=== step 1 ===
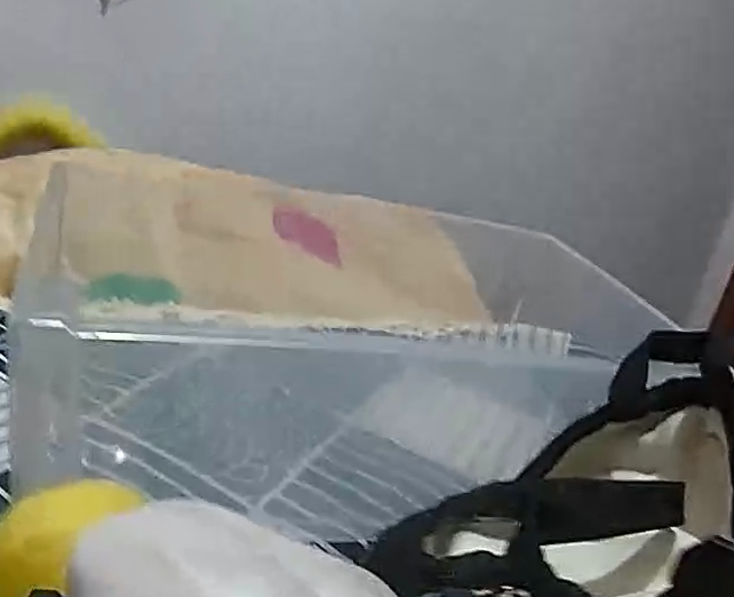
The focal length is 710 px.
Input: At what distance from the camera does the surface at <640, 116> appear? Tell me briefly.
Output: Somewhere near 190 centimeters.
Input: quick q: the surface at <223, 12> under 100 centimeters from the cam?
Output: Nope
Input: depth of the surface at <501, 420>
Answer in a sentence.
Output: It's 21 centimeters away.
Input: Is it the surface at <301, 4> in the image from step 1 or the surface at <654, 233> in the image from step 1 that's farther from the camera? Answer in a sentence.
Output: It would be the surface at <654, 233> in the image from step 1.
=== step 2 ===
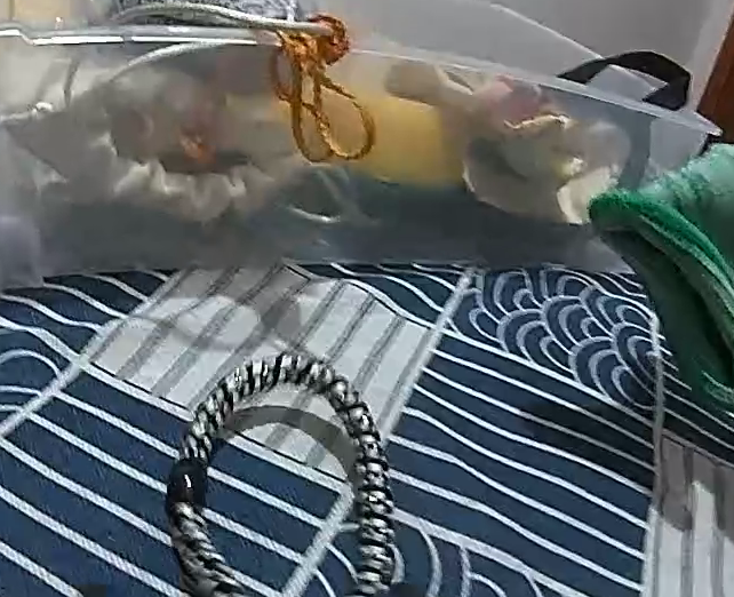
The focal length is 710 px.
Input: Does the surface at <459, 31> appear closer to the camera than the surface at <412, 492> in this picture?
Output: Nope
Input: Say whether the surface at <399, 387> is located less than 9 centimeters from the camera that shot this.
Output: Nope
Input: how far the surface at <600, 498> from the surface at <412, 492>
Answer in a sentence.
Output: That's roughly 5 centimeters.
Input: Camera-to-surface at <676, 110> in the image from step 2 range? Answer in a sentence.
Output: It's roughly 26 centimeters from the lens.
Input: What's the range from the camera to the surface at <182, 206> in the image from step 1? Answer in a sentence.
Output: It's 30 centimeters away.
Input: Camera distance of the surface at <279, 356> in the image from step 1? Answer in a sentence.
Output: I'd say 17 centimeters.
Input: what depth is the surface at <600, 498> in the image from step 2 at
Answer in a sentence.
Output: The surface at <600, 498> in the image from step 2 sits about 16 centimeters away.
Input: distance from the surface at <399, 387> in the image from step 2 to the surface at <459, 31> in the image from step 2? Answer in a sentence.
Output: It comes to 25 centimeters.
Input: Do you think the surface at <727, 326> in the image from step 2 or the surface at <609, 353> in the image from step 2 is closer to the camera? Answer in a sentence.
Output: The surface at <727, 326> in the image from step 2 is closest.
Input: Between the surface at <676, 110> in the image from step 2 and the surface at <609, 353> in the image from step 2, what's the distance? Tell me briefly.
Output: About 11 centimeters apart.
